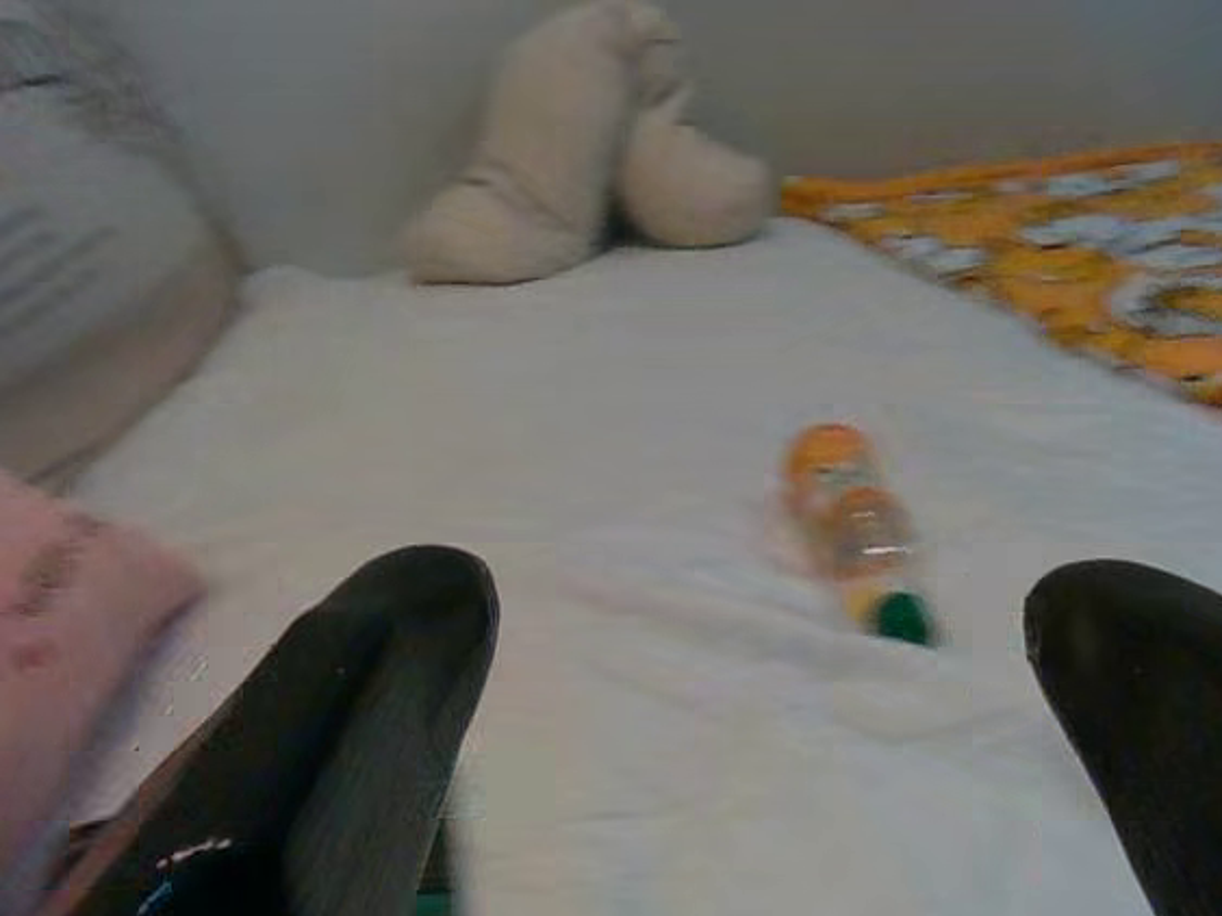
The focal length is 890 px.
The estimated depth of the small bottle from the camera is 49.6 centimeters.
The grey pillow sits 77.2 centimeters from the camera.
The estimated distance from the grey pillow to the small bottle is 71.7 centimeters.
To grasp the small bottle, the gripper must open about 6.3 centimeters.
